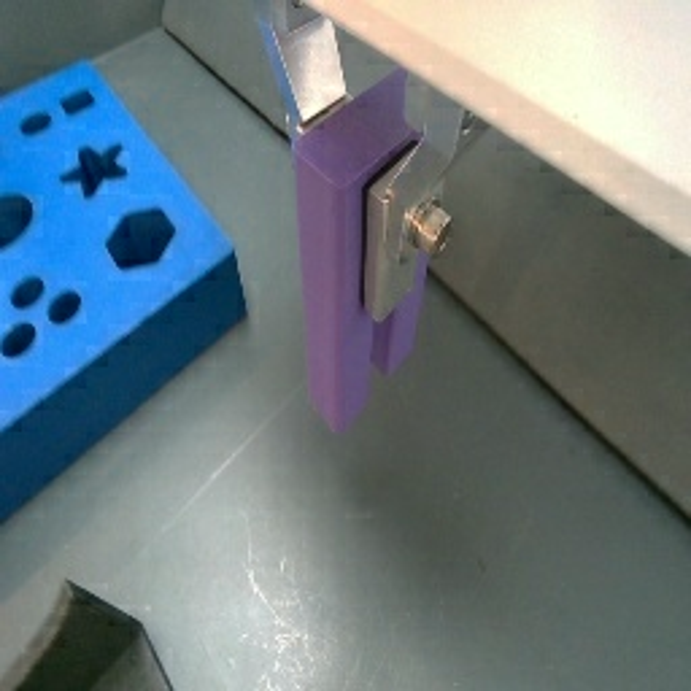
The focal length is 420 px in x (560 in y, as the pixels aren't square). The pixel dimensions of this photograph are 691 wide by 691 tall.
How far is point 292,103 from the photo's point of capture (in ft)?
0.43

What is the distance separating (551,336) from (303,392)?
164mm

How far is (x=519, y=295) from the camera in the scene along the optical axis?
28.1cm

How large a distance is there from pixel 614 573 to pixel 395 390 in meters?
0.14

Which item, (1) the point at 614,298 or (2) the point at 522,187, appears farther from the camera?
(2) the point at 522,187

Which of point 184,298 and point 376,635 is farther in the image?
point 184,298

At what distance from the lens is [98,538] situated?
0.24 m

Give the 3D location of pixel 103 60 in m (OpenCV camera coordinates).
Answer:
(-0.253, -0.232, 0.452)

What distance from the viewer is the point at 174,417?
26.9 centimetres

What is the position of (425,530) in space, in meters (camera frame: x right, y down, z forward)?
(0.050, 0.079, 0.240)

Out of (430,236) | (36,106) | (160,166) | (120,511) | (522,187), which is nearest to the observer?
(430,236)

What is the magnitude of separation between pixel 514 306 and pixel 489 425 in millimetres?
64

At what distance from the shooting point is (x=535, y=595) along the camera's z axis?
226mm

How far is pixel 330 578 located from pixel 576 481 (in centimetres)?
15.4

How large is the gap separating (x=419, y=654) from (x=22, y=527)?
22.7cm

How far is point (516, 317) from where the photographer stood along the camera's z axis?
283 mm

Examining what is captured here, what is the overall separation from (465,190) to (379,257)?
195 millimetres

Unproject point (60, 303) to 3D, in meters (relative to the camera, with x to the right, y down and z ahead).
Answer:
(-0.165, -0.019, 0.249)

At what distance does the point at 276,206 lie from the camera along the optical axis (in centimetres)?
35.5

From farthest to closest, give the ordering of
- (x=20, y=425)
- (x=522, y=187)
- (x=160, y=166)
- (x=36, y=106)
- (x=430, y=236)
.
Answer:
(x=36, y=106) → (x=160, y=166) → (x=522, y=187) → (x=20, y=425) → (x=430, y=236)

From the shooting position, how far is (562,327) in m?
0.27

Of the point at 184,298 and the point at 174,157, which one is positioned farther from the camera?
the point at 174,157

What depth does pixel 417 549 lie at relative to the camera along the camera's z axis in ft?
0.77
